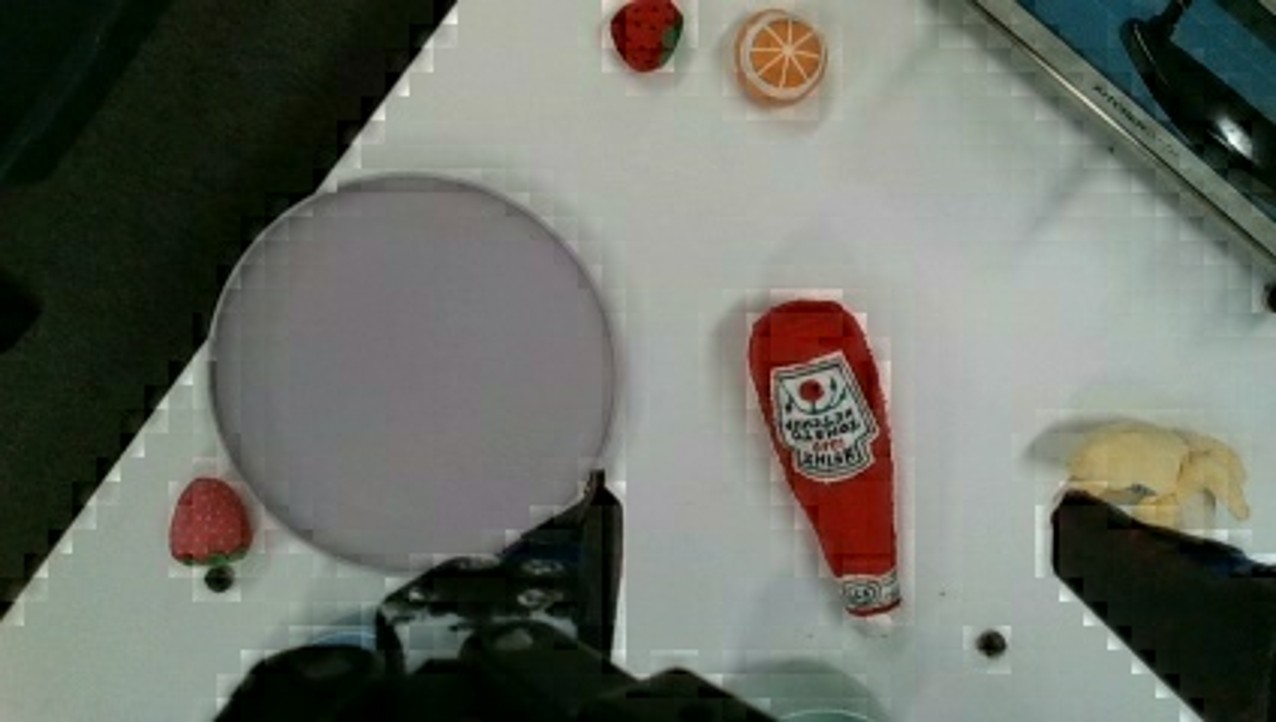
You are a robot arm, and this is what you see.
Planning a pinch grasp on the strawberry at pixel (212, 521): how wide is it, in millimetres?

Close to 43 mm.

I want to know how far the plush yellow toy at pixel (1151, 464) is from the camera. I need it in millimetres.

The plush yellow toy at pixel (1151, 464) sits about 495 mm away.

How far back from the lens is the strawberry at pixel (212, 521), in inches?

About 20.4 in from the camera.

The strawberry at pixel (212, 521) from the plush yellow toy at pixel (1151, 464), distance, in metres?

~0.513 m

